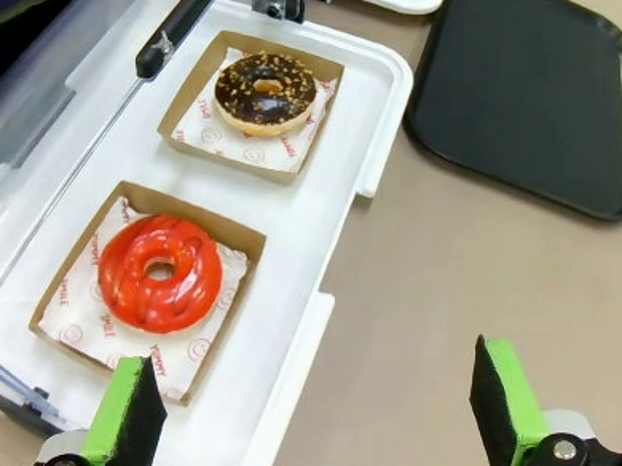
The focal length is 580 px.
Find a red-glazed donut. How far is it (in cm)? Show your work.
Position in the image: (152, 305)
Edge pixels: (99, 274), (220, 274)
Apparent span = 220 - 99 = 121 px
True span ≈ 8.9 cm
Distance = focal length * true span / apparent span = 580 * 8.9 / 121 = 42.7 cm
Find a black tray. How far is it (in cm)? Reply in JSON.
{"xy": [523, 91], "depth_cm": 58.9}
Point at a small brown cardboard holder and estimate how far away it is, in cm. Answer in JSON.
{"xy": [145, 201], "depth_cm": 45.5}
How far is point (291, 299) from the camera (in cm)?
43.9
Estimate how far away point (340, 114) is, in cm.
54.7
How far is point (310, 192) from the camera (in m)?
0.496
